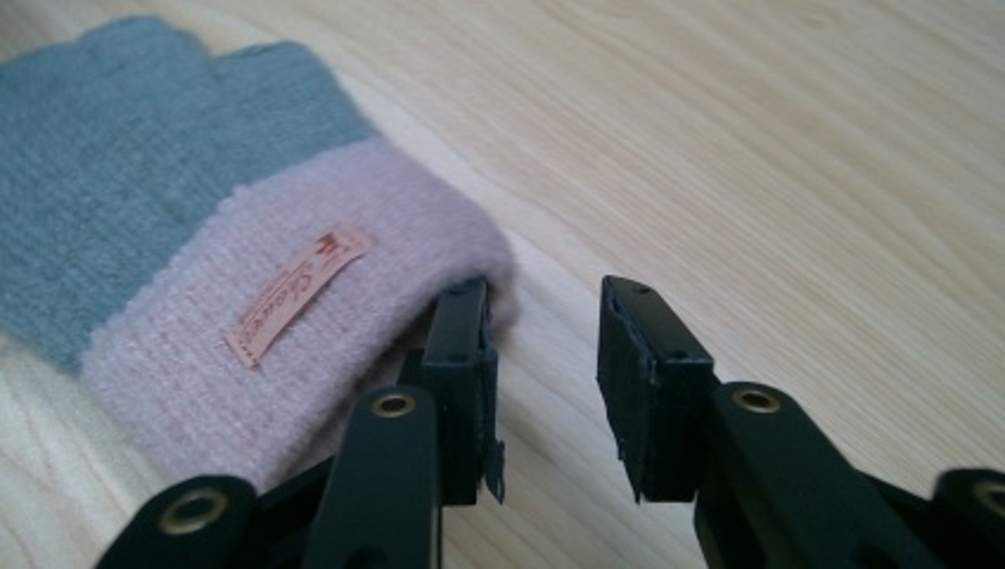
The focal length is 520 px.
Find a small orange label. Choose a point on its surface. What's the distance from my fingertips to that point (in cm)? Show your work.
Where the fingertips would meet: at (542, 323), depth ~ 11.2 cm
Small orange label: at (344, 243), depth ~ 12.5 cm
Forward = object depth - fingertip depth = 12.5 - 11.2 = 1.3 cm
Right of the fingertips ~ -4.7 cm
Down from the fingertips ~ -1.9 cm
Distance = sqrt(forward**2 + right**2 + down**2) = sqrt(1.3**2 + (-4.7)**2 + (-1.9)**2) = 5.2 cm
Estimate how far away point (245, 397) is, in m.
0.112
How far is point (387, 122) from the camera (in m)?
0.170
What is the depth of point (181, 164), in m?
0.146
